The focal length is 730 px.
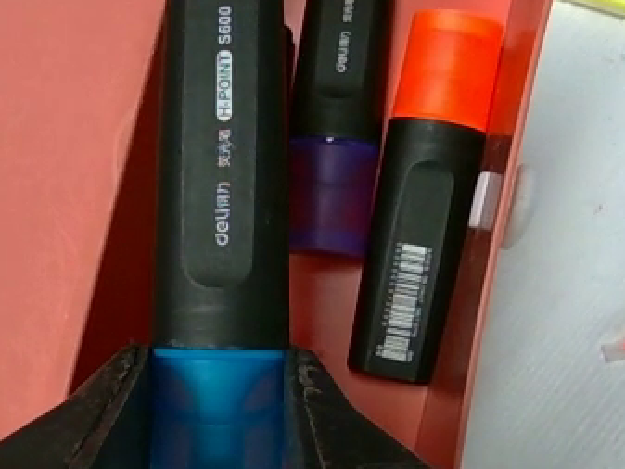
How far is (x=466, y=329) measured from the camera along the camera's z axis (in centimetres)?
18.4

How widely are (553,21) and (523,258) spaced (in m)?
0.121

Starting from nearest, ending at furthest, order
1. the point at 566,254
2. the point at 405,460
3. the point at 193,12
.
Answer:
the point at 405,460
the point at 193,12
the point at 566,254

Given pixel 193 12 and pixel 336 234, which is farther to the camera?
pixel 336 234

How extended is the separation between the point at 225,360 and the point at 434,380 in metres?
0.089

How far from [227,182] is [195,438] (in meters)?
0.048

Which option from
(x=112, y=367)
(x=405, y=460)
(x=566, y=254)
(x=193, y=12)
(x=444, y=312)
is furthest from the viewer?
(x=566, y=254)

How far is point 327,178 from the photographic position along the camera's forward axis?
20.7 centimetres

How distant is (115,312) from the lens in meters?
0.167

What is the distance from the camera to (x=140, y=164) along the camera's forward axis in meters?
0.166

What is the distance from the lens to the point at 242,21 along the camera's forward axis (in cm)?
14.6

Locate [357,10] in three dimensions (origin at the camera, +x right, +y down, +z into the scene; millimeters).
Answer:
(12, -64, 217)

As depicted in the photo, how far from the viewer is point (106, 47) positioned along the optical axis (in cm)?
16.3

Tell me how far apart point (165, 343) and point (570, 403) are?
26.8 centimetres

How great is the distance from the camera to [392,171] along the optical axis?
0.210 m

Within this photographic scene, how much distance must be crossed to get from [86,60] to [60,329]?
0.199 feet

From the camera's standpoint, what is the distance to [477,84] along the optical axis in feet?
0.686

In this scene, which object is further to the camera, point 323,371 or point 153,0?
point 153,0

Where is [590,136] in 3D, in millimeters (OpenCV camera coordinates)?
(134, -47, 370)

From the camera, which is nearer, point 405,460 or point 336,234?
point 405,460

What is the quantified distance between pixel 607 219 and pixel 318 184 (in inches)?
8.24

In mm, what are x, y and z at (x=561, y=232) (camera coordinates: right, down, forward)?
(119, 0, 364)

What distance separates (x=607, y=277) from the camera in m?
0.358
